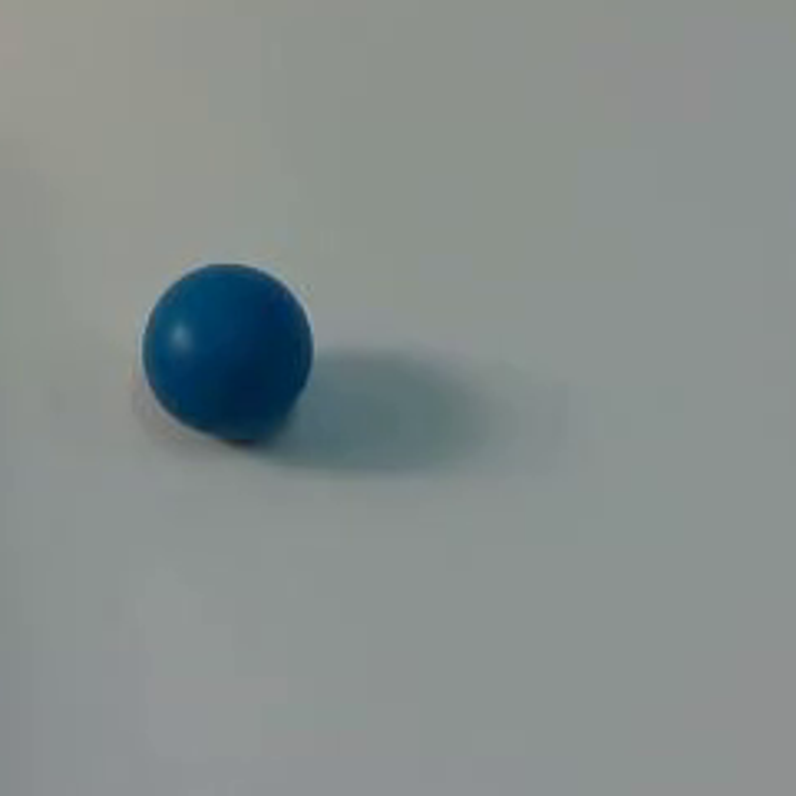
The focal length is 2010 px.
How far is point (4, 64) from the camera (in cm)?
58.5
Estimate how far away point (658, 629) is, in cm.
46.0
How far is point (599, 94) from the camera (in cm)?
58.2
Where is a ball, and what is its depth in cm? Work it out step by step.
Pixel: (222, 345)
Opposite edges: (189, 429), (266, 275)
Size in pixels = sqrt((266 - 189)^2 + (429 - 275)^2) = 172 px
Physical size ≈ 4.1 cm
Depth = focal length * physical size / size in pixels = 2010 * 4.1 / 172 = 47.9 cm
